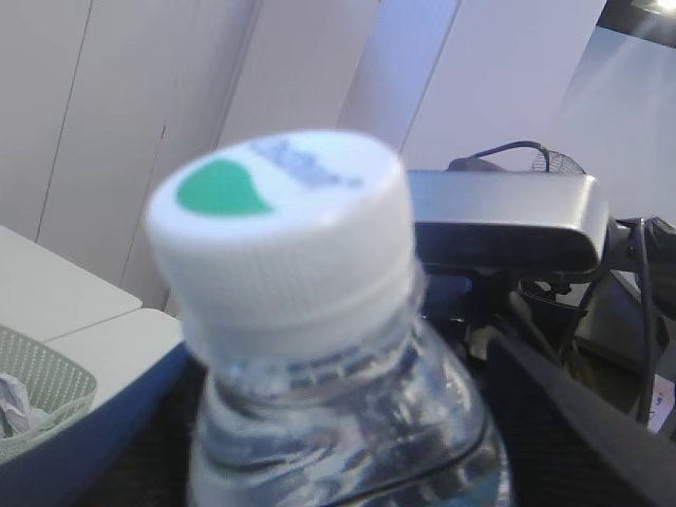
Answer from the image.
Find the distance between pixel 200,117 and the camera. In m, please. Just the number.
1.801
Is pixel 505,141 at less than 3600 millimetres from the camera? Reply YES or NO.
YES
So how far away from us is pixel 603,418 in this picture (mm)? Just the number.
83
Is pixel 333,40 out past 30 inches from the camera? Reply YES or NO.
YES
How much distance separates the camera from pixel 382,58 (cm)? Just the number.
166.1
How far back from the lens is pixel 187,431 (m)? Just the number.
0.104
